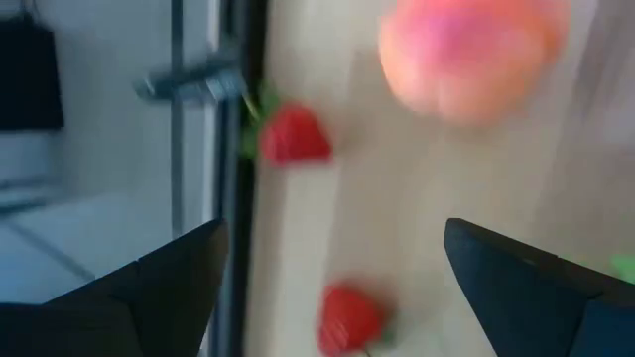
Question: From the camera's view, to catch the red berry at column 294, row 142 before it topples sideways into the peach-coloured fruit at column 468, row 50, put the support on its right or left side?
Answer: right

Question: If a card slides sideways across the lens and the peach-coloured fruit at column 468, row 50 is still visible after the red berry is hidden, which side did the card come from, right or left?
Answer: left

